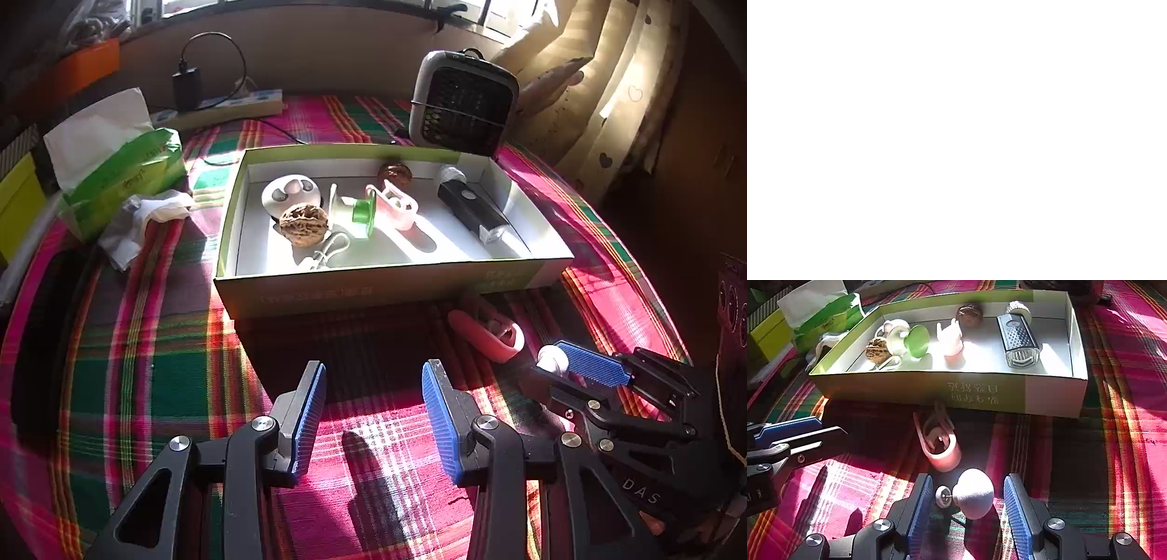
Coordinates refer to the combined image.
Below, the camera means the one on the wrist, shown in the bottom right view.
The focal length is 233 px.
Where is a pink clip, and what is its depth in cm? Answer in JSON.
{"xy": [943, 450], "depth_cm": 13.9}
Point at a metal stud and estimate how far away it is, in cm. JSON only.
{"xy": [974, 495], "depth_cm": 10.5}
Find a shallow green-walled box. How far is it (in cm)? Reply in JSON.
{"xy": [907, 389], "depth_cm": 16.5}
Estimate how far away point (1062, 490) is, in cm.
11.8
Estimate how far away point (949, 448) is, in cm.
13.0
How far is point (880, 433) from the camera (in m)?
0.172
